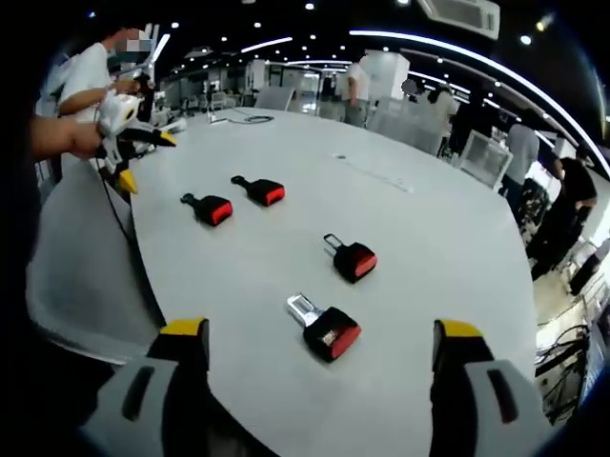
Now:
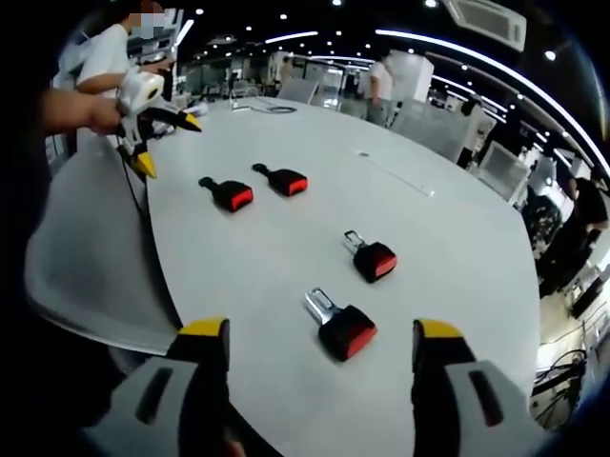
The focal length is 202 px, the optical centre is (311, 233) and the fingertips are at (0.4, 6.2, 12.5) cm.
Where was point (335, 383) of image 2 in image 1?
[324, 384]
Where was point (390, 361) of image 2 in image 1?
[378, 359]
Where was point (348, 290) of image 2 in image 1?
[329, 292]
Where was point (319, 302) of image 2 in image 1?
[301, 306]
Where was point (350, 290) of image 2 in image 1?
[331, 292]
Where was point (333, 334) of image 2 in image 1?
[317, 336]
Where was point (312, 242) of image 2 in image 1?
[292, 248]
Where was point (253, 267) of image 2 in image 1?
[236, 277]
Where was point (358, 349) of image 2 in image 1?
[344, 350]
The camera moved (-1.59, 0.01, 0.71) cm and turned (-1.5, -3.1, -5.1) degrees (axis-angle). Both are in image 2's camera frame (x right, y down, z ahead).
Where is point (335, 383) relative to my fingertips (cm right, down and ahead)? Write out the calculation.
Same point in image 1: (324, 384)
Lens distortion: too large to triangulate
Estimated depth ≈ 16.4 cm
Right of the camera ≈ 2.5 cm
Down from the camera ≈ 15.3 cm
From the fingertips = (right, down, depth) − fingertips = (2.5, 15.3, 16.4) − (0.4, 6.2, 12.5) = (2.1, 9.1, 3.9) cm
Would the fingertips close on that exact spot? no
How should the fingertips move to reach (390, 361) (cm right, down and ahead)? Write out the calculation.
Same point in image 1: (378, 359)
Lens distortion: too large to triangulate
Estimated depth ≈ 18.4 cm
Right of the camera ≈ 9.0 cm
Down from the camera ≈ 14.6 cm
From the fingertips = (right, down, depth) − fingertips = (9.0, 14.6, 18.4) − (0.4, 6.2, 12.5) = (8.6, 8.4, 5.9) cm
Would the fingertips close on that exact spot? no
